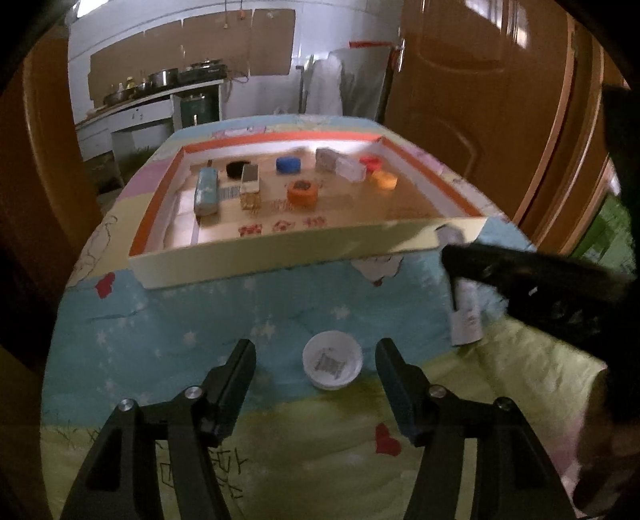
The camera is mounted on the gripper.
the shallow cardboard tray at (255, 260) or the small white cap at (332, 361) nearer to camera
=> small white cap
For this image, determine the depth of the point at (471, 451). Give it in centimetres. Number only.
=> 9.3
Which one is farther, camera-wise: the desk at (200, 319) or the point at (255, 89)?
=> point at (255, 89)
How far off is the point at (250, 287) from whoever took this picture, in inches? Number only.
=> 6.2
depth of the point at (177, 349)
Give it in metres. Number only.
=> 0.121
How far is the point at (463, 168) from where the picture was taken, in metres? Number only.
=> 0.614
